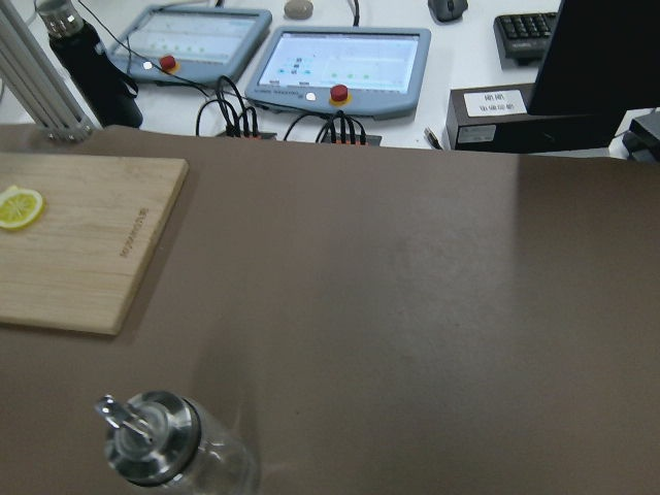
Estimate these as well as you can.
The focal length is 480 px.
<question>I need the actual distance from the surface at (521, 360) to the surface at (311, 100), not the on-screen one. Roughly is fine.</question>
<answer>0.53 meters</answer>
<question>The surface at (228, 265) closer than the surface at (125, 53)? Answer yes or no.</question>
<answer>yes</answer>
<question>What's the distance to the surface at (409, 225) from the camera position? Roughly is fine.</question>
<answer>0.54 meters</answer>
